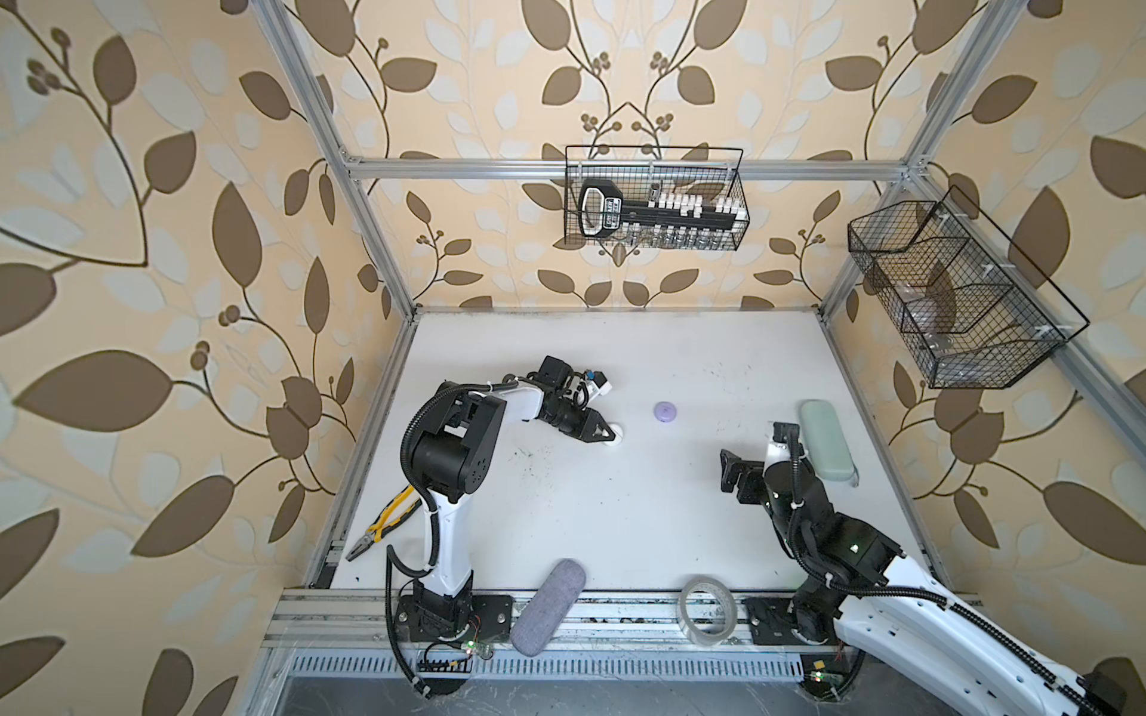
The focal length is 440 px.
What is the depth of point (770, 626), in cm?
73.9
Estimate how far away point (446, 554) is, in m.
0.606
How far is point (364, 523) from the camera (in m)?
0.869
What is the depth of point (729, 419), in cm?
100.5
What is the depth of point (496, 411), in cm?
56.4
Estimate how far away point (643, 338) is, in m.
1.229
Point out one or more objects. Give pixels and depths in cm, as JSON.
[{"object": "purple earbud charging case", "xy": [665, 411], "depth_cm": 100.0}, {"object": "clear tape roll", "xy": [696, 636], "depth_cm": 70.9}, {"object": "grey fabric glasses case", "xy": [560, 589], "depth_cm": 75.2}]
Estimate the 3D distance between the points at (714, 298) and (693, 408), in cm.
36.9
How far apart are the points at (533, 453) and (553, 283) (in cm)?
47.7
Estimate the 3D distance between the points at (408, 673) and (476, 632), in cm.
11.5
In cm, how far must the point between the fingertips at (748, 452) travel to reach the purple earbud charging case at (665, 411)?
24.3
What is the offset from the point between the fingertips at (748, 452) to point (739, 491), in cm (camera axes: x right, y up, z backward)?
-4.7, -4.2, 9.0
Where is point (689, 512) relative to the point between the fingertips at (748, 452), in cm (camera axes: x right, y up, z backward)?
-8.6, -14.1, -9.2
